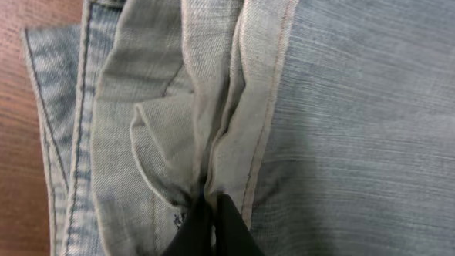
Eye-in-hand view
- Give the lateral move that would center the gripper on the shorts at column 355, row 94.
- Approximately 8.4 cm right.
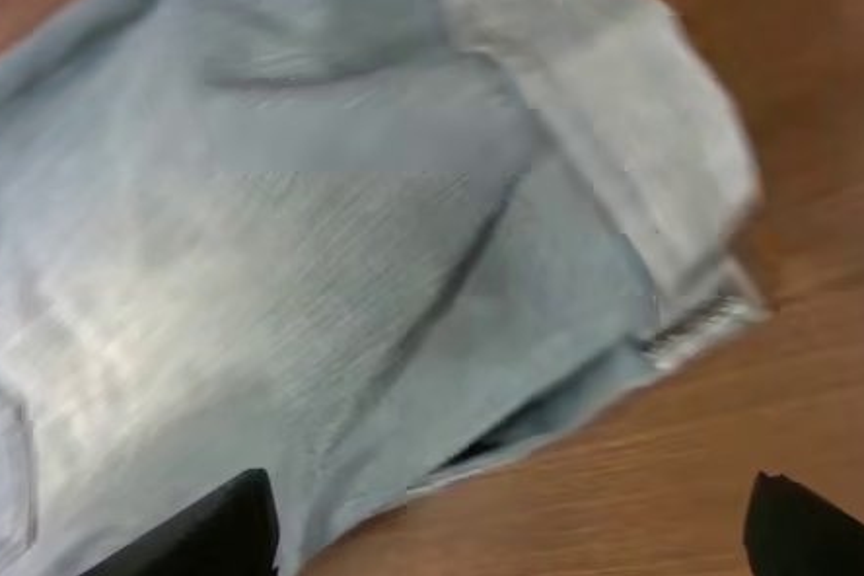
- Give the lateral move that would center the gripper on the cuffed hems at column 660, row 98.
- Approximately 3.8 cm right.
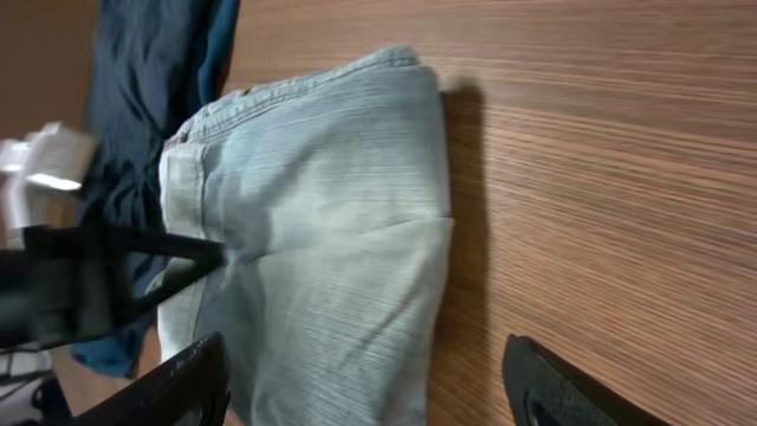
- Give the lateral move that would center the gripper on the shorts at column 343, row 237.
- Approximately 1.8 cm left.
